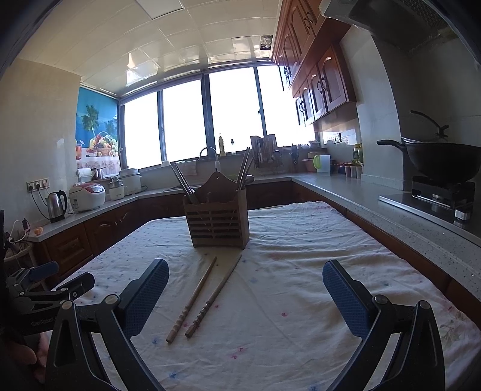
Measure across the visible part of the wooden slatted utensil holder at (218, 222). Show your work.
Real size ≈ 18.8 cm
Edge pixels: (212, 174), (219, 246)
Size in pixels = √((219 - 212)² + (246 - 174)²) = 72 px
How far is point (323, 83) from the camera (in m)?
1.003
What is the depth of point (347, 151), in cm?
139.7
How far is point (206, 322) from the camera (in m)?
0.212
